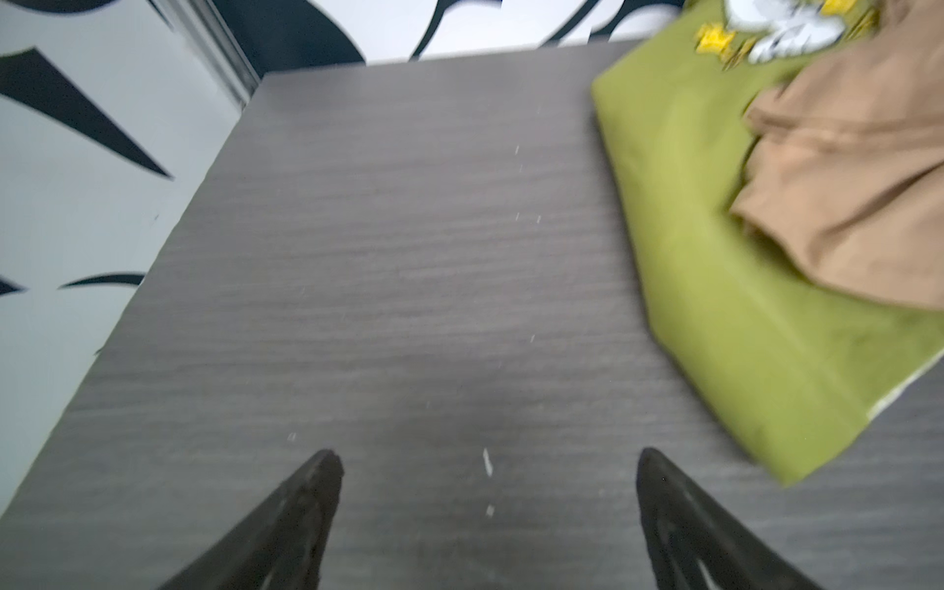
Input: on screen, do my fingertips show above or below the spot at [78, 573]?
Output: above
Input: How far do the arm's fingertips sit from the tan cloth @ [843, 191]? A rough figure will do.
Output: 9 in
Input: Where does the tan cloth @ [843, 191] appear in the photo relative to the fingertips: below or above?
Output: above
